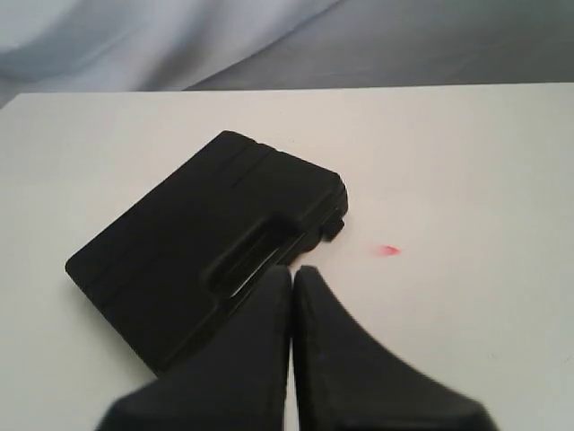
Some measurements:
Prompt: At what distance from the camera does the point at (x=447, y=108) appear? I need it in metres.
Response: 0.583 m

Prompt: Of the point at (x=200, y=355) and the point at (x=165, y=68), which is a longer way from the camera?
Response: the point at (x=165, y=68)

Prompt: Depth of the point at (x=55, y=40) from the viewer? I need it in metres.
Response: 1.089 m

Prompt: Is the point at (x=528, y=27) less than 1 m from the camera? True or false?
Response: true

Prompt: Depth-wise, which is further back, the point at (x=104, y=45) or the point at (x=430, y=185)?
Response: the point at (x=104, y=45)

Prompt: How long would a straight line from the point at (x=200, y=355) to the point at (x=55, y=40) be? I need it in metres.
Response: 1.225 m

